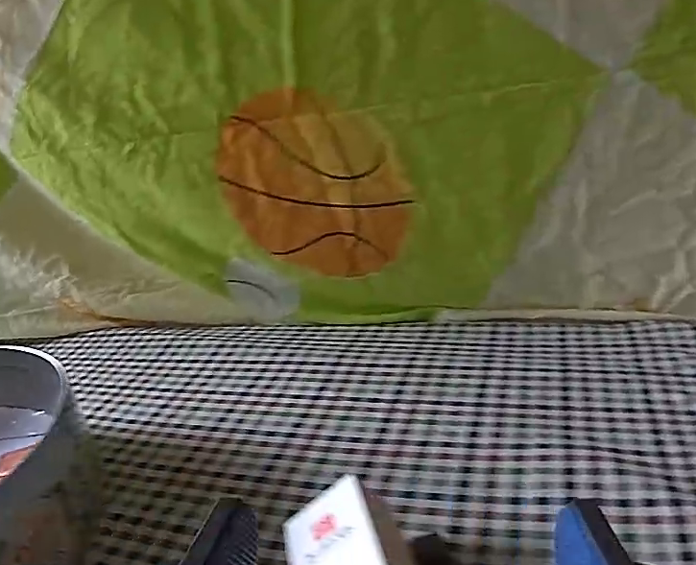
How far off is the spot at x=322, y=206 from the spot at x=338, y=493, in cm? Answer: 27.2
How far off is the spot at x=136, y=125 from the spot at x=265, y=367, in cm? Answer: 23.1
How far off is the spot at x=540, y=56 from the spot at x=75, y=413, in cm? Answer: 38.4
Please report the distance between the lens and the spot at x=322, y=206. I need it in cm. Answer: 46.2
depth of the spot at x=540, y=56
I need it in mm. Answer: 395
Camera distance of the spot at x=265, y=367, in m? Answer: 0.451
